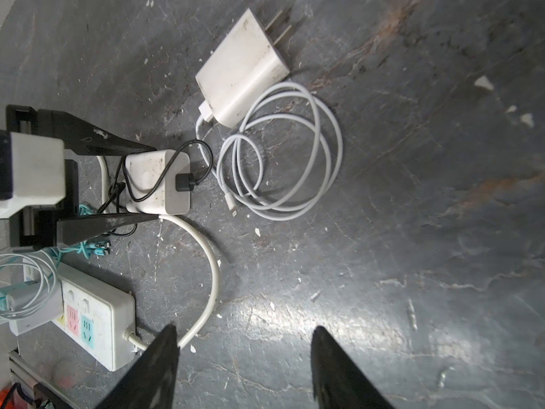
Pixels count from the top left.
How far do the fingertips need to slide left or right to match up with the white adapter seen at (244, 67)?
2 millimeters right
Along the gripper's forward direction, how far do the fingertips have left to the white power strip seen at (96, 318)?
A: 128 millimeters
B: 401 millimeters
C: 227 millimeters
A
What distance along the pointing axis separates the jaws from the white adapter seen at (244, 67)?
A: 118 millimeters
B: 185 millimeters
A
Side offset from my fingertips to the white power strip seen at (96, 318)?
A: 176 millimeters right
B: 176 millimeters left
B
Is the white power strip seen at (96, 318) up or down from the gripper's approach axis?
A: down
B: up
A
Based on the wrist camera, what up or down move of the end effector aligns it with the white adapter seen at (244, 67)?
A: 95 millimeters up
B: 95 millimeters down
A
